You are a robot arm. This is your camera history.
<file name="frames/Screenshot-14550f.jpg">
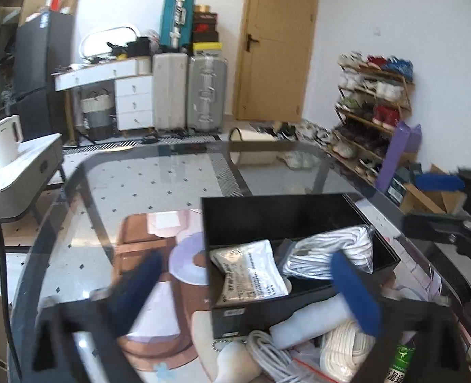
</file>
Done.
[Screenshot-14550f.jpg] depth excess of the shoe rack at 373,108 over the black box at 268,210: 1.07 metres
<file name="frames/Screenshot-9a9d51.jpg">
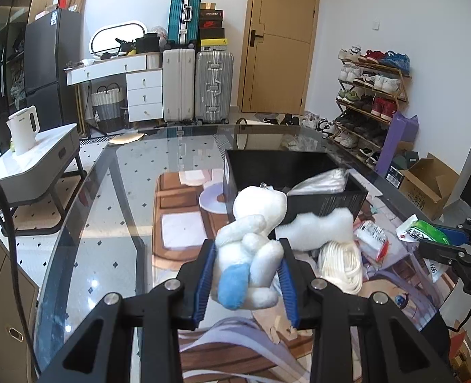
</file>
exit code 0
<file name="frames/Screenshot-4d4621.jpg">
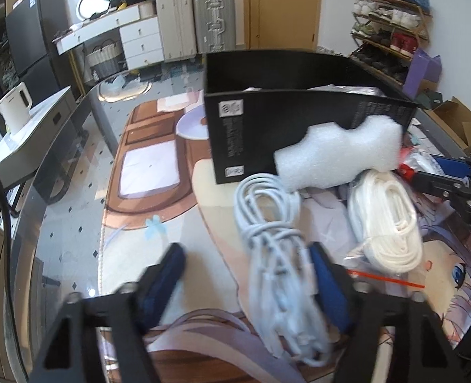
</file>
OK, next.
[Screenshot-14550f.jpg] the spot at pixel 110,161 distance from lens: 0.43 metres
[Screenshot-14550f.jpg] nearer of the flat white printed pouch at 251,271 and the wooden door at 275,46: The flat white printed pouch
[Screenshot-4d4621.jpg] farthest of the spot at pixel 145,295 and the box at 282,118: The box at 282,118
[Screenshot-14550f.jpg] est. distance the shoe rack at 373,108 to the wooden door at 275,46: 1.36 metres
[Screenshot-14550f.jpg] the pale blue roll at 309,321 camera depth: 0.13 metres
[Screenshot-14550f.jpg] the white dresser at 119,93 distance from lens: 1.47 metres
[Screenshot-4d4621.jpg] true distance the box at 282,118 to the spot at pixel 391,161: 0.09 metres
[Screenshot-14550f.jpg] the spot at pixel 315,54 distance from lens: 2.03 metres
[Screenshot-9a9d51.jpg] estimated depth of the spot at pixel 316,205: 0.23 metres
